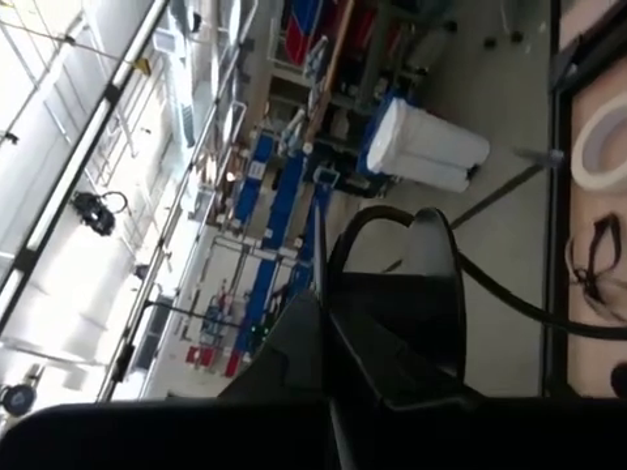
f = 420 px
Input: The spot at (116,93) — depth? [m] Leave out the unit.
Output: 2.82
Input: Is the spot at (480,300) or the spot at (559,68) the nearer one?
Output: spot at (559,68)
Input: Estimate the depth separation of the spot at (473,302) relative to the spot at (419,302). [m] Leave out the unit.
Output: 2.27
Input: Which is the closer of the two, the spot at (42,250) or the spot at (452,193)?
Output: spot at (42,250)
